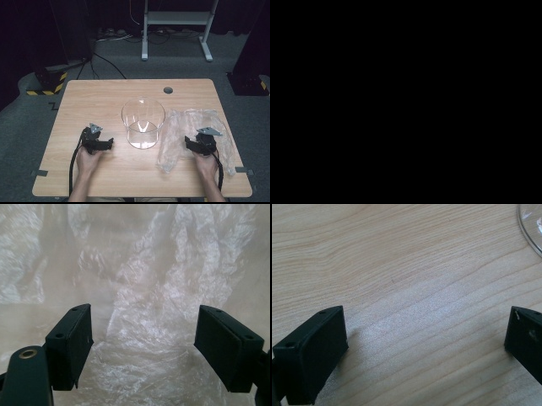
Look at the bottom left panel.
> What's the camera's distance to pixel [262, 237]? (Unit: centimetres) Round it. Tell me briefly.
Maybe 17 cm.
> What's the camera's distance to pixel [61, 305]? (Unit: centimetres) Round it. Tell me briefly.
Maybe 13 cm.
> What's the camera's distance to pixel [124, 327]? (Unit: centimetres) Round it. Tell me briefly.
Maybe 12 cm.
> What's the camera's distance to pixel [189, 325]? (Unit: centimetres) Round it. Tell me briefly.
Maybe 13 cm.
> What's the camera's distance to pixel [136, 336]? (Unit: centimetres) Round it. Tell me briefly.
Maybe 12 cm.
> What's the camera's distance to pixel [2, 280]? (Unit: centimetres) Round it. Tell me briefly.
Maybe 14 cm.
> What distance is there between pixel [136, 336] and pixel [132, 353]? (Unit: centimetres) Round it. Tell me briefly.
It comes to 1 cm.
